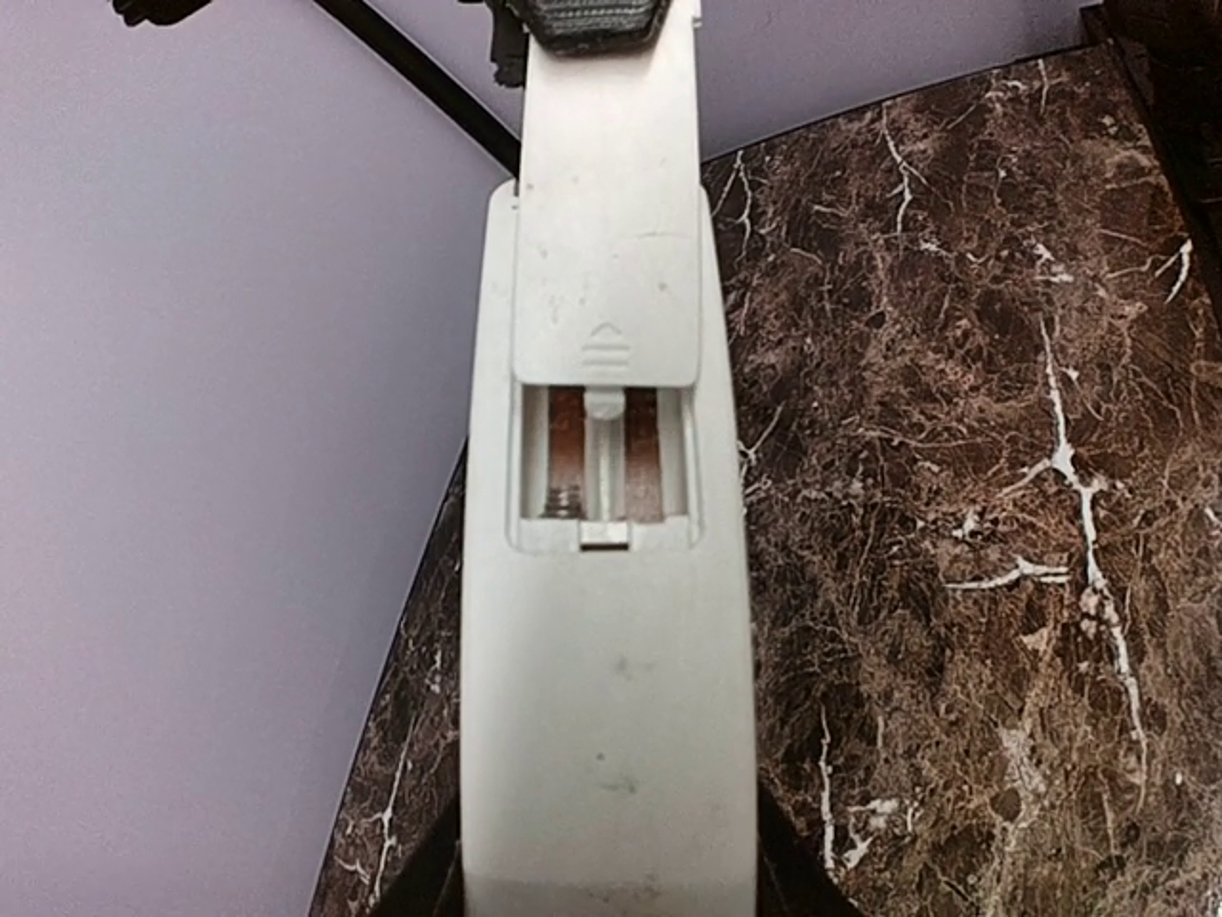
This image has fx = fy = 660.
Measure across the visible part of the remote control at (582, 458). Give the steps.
Actual size ≈ 3.4 cm
Opposite edges: (468, 458), (739, 458)
Size in pixels = 739 - 468 = 271 px
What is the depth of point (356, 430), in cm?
67.7
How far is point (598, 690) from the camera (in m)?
0.071
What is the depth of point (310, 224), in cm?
64.6
